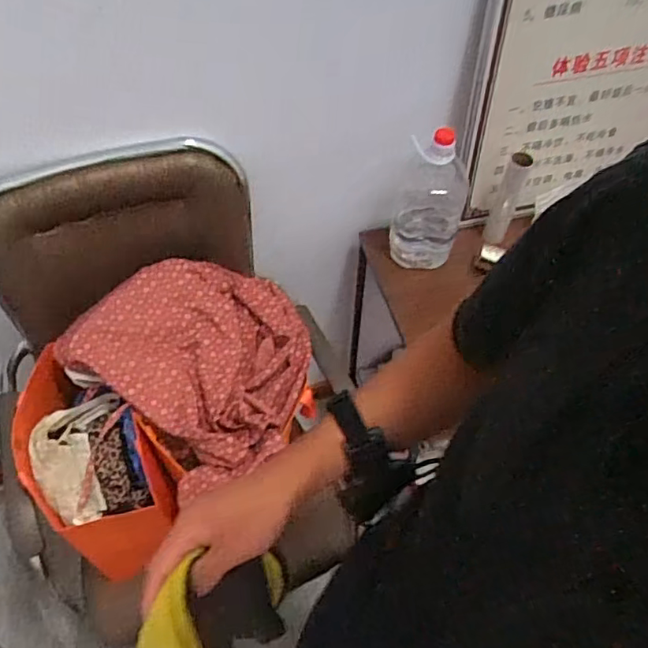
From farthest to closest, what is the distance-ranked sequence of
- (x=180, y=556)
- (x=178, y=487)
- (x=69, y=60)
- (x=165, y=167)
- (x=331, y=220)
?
1. (x=331, y=220)
2. (x=165, y=167)
3. (x=178, y=487)
4. (x=69, y=60)
5. (x=180, y=556)

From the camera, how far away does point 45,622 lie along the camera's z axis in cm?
130.4

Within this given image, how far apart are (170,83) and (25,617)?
1.190 m

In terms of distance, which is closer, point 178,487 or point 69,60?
point 69,60

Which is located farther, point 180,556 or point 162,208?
point 162,208

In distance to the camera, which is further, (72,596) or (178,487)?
(72,596)

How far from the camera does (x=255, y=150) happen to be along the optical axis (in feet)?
3.224

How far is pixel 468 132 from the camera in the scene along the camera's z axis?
3.448 feet

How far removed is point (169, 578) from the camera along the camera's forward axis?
0.438 metres

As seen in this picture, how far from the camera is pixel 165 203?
95.2cm

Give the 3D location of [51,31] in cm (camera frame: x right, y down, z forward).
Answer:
(-30.6, -32.9, 65.7)

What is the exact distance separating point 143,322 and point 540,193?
80.1 cm

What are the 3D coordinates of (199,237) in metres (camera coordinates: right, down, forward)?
(-0.222, -0.153, 1.038)

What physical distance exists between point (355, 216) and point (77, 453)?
662mm

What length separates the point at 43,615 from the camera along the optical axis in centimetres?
131.4

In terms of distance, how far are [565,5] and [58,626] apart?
1575 millimetres

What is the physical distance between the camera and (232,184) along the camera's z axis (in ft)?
3.220

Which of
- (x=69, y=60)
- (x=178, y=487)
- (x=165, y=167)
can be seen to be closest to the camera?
(x=69, y=60)

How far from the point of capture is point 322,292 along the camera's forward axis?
4.073 feet

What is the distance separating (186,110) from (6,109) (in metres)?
0.237

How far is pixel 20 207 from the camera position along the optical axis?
2.791 ft

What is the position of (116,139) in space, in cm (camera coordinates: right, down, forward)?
(-31.2, -27.7, 87.9)

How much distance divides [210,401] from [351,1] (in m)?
0.593
